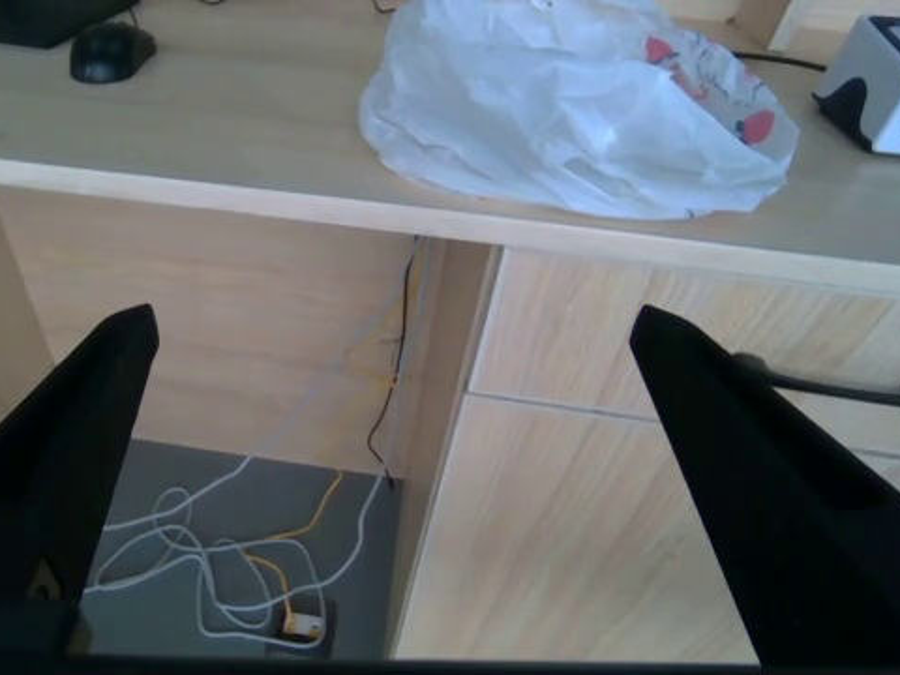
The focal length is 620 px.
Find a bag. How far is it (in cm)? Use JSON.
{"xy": [565, 104], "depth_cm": 28.9}
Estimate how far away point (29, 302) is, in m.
1.11
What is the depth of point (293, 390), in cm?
119.8
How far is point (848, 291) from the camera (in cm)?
36.5
